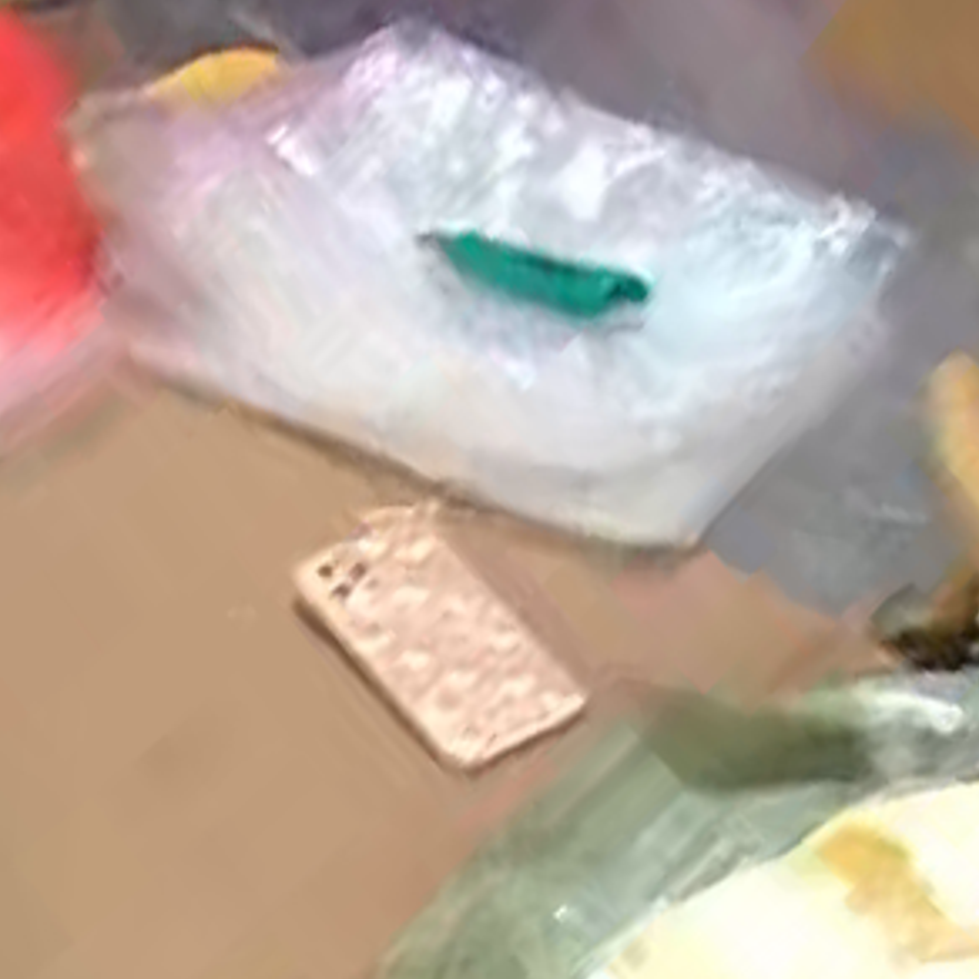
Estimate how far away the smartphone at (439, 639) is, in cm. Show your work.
Edge pixels: (359, 516), (543, 737)
True size across the line of sight: about 14.4 cm
Size in the image = sqrt((543 - 359)^2 + (737 - 516)^2) = 288 px
Focal length: about 1920 px
Depth = focal length * true size / size in the image = 1920 * 14.4 / 288 = 96.0 cm
